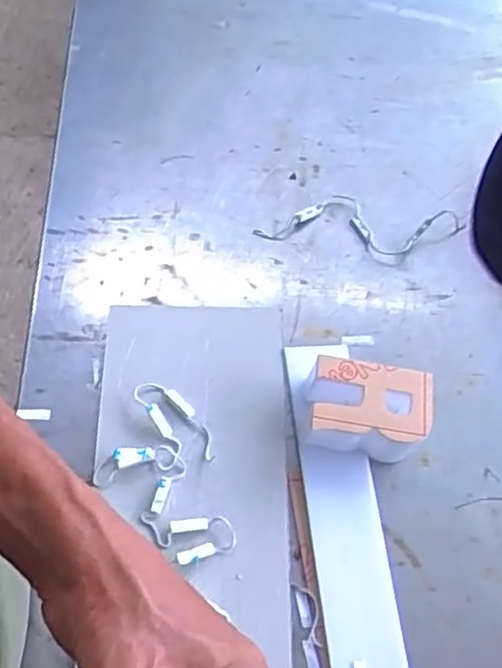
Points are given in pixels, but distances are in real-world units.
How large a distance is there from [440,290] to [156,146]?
0.283m

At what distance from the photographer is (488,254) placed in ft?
1.949

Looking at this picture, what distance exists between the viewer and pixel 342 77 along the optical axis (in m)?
0.684

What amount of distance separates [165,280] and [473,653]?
351 millimetres

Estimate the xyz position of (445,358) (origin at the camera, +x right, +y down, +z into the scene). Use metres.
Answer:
(0.151, 0.020, 0.551)

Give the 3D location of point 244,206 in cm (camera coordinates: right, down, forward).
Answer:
(-0.6, -11.0, 60.6)

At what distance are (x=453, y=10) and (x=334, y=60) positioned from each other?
15.5 centimetres

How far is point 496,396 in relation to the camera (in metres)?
0.539

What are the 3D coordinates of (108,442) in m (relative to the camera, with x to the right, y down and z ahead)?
(-0.104, 0.079, 0.491)

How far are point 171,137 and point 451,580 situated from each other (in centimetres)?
43.8

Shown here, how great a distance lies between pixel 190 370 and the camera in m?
0.523

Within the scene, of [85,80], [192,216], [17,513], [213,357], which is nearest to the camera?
[17,513]

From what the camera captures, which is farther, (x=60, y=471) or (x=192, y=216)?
(x=192, y=216)

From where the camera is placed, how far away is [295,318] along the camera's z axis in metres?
0.559

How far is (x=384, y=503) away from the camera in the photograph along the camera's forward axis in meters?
0.493

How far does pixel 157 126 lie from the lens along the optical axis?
25.31 inches

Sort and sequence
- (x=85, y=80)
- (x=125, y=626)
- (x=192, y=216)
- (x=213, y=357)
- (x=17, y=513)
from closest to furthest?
1. (x=125, y=626)
2. (x=17, y=513)
3. (x=213, y=357)
4. (x=192, y=216)
5. (x=85, y=80)

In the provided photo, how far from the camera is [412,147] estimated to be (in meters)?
0.646

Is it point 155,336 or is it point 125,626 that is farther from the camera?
point 155,336

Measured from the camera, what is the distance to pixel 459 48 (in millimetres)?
735

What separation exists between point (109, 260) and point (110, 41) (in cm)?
25.1

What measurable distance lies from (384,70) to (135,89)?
24.5 centimetres

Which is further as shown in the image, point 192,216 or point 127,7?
point 127,7
